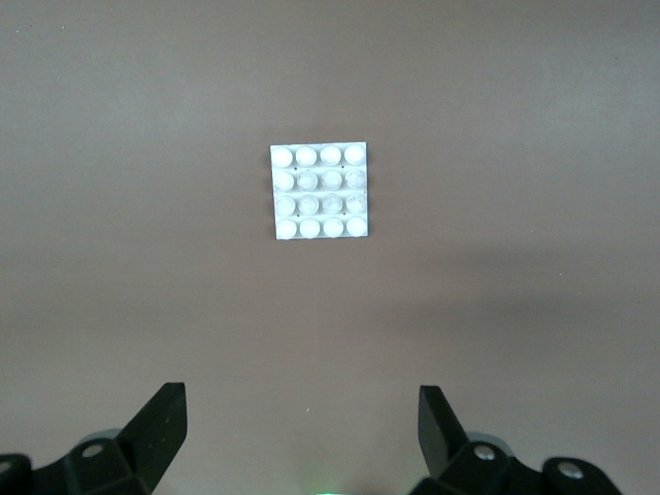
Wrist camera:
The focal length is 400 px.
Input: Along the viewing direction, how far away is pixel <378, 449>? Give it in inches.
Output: 25.0 in
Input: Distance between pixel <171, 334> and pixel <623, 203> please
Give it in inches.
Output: 26.5 in
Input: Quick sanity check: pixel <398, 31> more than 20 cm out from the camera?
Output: yes
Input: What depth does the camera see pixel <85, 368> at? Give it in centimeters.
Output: 60.6 cm
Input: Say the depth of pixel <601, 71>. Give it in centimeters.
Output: 51.3 cm
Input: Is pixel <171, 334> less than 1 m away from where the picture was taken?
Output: yes
